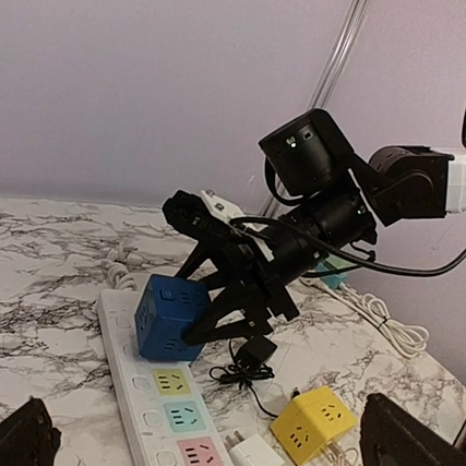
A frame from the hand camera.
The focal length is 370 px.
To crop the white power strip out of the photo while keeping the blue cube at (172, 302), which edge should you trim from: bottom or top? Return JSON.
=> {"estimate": "bottom"}
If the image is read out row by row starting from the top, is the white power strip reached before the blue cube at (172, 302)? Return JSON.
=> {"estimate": "no"}
